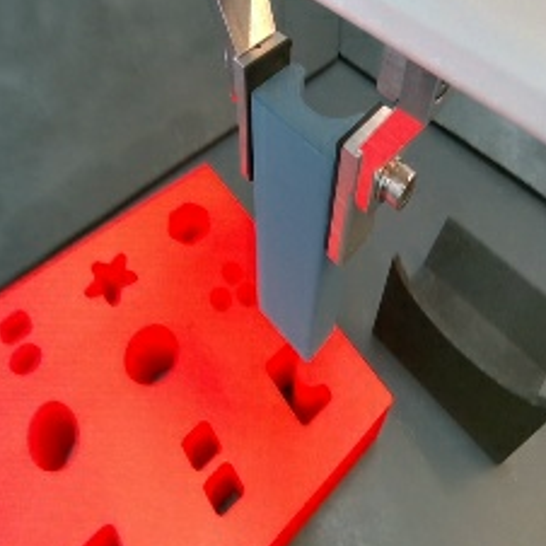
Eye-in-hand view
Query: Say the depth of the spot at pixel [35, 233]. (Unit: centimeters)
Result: 35 centimeters from the camera.
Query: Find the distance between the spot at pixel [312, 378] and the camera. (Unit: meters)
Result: It's about 0.25 meters away.
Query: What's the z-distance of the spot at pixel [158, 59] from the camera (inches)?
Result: It's 16 inches away.
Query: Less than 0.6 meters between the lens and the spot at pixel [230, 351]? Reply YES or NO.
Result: YES
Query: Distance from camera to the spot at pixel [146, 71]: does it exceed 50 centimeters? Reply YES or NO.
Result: NO
